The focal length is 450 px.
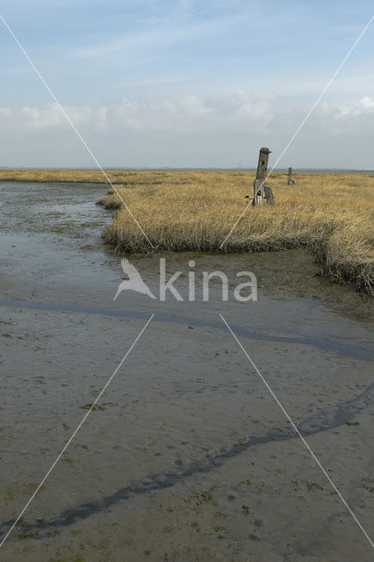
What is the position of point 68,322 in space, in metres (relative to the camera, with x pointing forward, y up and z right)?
(6.77, -0.63, -1.81)

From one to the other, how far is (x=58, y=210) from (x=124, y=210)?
8.11m

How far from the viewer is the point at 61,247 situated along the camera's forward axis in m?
13.2

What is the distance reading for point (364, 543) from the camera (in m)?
2.75

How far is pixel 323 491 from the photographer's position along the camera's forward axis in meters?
3.18

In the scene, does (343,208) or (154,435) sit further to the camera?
(343,208)

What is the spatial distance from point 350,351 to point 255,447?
9.29ft

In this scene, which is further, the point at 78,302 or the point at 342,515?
the point at 78,302

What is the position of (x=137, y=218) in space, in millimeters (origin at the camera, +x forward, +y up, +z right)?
(13555, 1909, -1509)

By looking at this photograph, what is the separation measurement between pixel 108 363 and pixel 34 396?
1055 millimetres

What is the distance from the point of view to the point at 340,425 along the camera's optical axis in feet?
13.4

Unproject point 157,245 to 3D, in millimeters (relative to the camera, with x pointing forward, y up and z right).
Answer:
(12250, 977, -809)

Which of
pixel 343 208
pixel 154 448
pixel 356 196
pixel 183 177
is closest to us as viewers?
pixel 154 448

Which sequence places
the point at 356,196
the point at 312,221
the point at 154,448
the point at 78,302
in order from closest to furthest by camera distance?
the point at 154,448
the point at 78,302
the point at 312,221
the point at 356,196

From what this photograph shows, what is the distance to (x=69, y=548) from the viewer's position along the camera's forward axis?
8.70 ft

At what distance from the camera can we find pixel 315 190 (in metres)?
25.8

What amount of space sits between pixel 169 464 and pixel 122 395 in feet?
4.05

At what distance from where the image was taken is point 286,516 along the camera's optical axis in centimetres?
293

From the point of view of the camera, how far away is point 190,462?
3490 mm

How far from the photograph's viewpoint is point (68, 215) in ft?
67.3

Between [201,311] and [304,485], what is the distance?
15.0ft

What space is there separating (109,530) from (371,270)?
7423 millimetres

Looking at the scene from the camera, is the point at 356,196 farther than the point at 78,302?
Yes
